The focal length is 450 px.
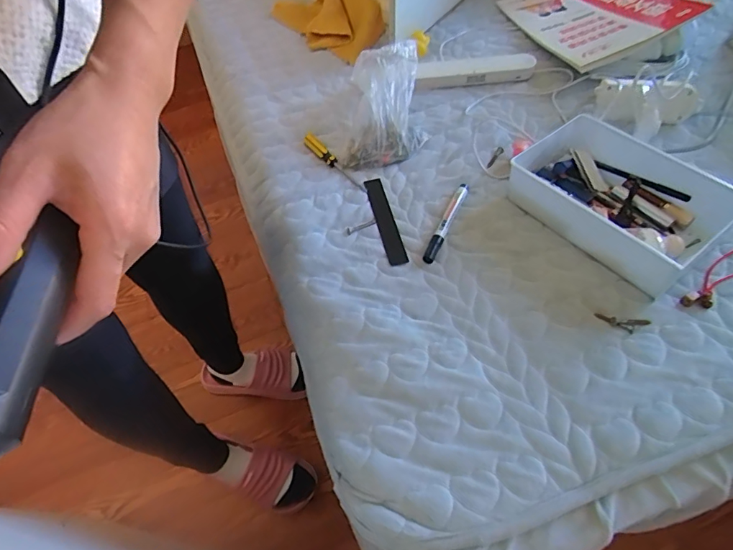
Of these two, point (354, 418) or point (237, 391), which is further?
point (237, 391)

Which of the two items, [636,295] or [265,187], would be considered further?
[265,187]

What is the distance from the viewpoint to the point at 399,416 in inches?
17.20

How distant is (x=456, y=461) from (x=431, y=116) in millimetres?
507

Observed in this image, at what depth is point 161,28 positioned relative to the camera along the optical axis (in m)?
0.244

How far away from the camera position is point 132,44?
0.229 meters

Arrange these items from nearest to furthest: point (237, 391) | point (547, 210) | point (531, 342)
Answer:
point (531, 342) → point (547, 210) → point (237, 391)

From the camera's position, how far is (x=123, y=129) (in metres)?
0.225

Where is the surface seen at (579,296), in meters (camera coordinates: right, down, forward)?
(0.232, 0.023, 0.494)

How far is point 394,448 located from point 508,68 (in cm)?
62.0

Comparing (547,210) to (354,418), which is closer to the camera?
(354,418)

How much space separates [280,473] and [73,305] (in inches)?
26.53

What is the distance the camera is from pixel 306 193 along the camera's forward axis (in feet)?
2.030

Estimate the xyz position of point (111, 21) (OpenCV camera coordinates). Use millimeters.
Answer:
(-130, -129, 228)

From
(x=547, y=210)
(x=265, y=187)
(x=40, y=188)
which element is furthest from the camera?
(x=265, y=187)

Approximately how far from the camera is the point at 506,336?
1.577 ft

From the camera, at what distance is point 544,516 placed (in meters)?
0.387

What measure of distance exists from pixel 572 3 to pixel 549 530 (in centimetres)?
85.0

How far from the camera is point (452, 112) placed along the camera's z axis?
712 mm

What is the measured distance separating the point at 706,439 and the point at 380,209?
1.370 feet

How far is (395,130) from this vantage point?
638mm

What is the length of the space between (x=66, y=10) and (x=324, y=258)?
332 mm

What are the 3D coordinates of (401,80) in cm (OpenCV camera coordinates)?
(5.0, -27.9, 64.9)
